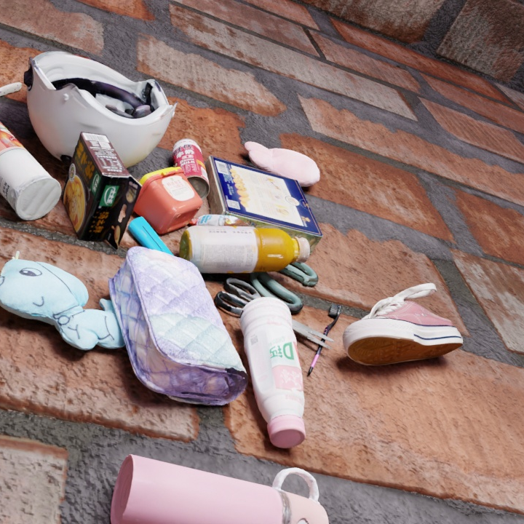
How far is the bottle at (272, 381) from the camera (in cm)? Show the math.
Opposite edges: (262, 296), (288, 448)
Physical span ~ 18.6 cm
Span in pixels = sqrt((288 - 262)**2 + (448 - 296)**2) = 154 px
Focal length ~ 670 px
Depth = focal length * physical span / span in pixels = 670 * 18.6 / 154 = 80.9 cm
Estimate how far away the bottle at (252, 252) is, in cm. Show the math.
Opposite edges: (179, 249), (309, 249)
Physical span ~ 18.9 cm
Span in pixels = 309 - 179 = 130 px
Depth = focal length * physical span / span in pixels = 670 * 18.9 / 130 = 97.4 cm
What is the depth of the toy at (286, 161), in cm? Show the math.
Opposite edges: (244, 144), (320, 177)
Physical span ~ 16.4 cm
Span in pixels = sqrt((320 - 244)**2 + (177 - 144)**2) = 83 px
Depth = focal length * physical span / span in pixels = 670 * 16.4 / 83 = 132.4 cm
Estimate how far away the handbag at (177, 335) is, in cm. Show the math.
Opposite edges: (137, 245), (211, 406)
Physical span ~ 21.1 cm
Span in pixels = sqrt((211 - 137)**2 + (406 - 245)**2) = 177 px
Depth = focal length * physical span / span in pixels = 670 * 21.1 / 177 = 79.9 cm
